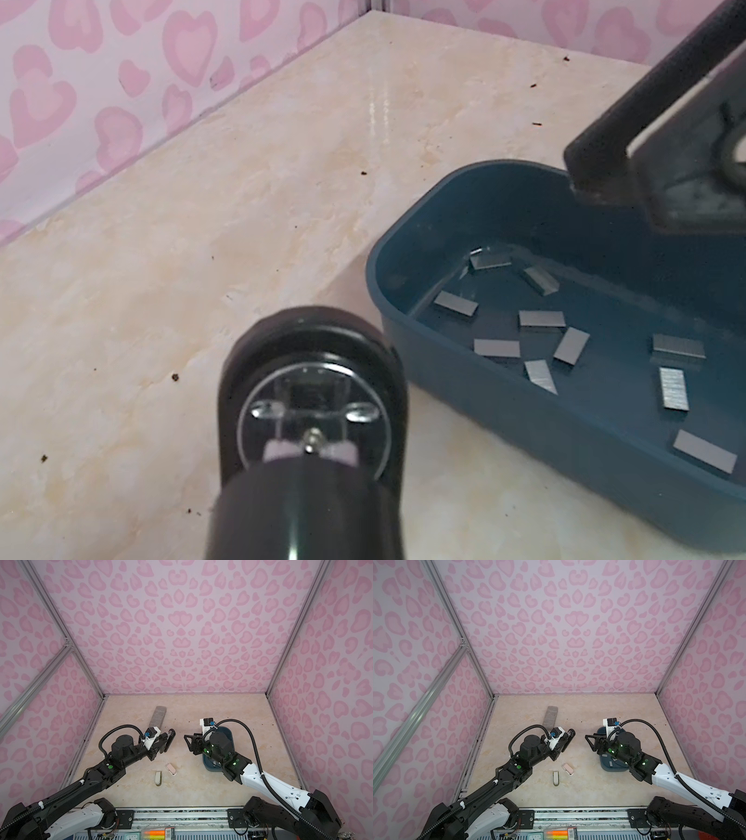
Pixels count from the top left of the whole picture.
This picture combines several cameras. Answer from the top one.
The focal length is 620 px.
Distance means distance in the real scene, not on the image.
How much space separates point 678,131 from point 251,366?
8.6 centimetres

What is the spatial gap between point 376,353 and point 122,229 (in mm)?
456

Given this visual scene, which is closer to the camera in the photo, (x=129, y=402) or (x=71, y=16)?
(x=129, y=402)

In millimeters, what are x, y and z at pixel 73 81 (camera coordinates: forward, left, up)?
(551, 280, 172)

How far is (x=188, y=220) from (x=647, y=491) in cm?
38.3

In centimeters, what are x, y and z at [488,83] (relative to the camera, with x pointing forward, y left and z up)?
(65.4, -11.0, 18.5)

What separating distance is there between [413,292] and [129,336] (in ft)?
0.657

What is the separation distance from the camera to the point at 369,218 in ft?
1.669

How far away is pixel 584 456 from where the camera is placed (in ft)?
1.024

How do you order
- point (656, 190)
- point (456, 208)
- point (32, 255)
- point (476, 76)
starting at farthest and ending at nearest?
1. point (476, 76)
2. point (32, 255)
3. point (456, 208)
4. point (656, 190)

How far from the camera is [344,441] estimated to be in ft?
0.357

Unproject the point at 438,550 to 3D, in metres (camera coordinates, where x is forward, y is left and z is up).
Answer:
(0.316, -0.030, -0.126)

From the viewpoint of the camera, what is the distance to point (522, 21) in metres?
0.771

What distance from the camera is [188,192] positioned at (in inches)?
21.62

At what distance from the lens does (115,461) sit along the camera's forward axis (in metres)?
0.354

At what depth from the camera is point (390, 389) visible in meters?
0.120

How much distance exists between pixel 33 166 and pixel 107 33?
13.7cm

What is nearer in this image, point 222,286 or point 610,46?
point 222,286

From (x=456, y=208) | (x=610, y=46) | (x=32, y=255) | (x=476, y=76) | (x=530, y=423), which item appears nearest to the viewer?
(x=530, y=423)

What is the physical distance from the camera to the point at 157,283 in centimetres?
46.4

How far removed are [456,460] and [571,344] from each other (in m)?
0.103

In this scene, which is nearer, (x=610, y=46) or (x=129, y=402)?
(x=129, y=402)

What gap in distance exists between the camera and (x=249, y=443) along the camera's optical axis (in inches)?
4.49
